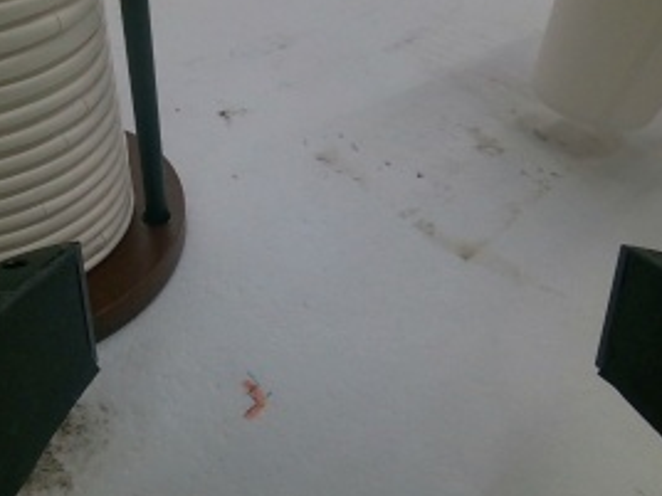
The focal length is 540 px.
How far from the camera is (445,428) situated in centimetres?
13.8

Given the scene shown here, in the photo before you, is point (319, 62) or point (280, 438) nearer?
point (280, 438)

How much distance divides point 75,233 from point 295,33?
20.5 cm

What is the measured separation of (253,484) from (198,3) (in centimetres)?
27.9

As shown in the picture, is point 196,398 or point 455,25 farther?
point 455,25

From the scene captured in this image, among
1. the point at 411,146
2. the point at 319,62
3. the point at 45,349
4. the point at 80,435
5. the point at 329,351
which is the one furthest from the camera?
the point at 319,62

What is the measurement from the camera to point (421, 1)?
1.179ft

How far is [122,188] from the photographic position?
147mm

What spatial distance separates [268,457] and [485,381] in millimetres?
64

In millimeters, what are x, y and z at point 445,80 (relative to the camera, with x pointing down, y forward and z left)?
(-86, 280, -58)

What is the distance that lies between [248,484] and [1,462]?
65mm

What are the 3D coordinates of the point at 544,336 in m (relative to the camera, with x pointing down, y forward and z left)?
(0.027, 0.166, -0.064)

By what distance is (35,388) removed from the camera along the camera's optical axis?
0.240 feet

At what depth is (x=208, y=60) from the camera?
261 mm

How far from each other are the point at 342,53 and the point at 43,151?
0.670ft

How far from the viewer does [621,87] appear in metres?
0.215

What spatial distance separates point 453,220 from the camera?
199 mm

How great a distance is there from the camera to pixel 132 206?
158 millimetres

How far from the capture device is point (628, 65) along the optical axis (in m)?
0.207

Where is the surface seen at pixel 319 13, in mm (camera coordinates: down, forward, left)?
(-140, 321, 7)

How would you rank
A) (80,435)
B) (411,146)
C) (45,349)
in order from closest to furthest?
(45,349) → (80,435) → (411,146)

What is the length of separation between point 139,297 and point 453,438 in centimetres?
9.1

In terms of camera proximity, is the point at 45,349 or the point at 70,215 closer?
the point at 45,349
